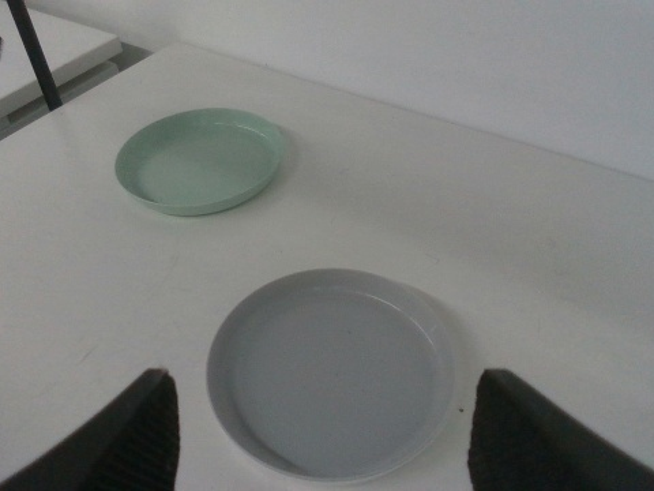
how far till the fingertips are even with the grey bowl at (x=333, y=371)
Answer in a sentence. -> Along the tool axis, the grey bowl at (x=333, y=371) sits beyond the tool tip by 31.0 cm.
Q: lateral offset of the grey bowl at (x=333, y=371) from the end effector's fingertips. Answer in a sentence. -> The lateral move that lines the hand up with the grey bowl at (x=333, y=371) is 2.1 cm right.
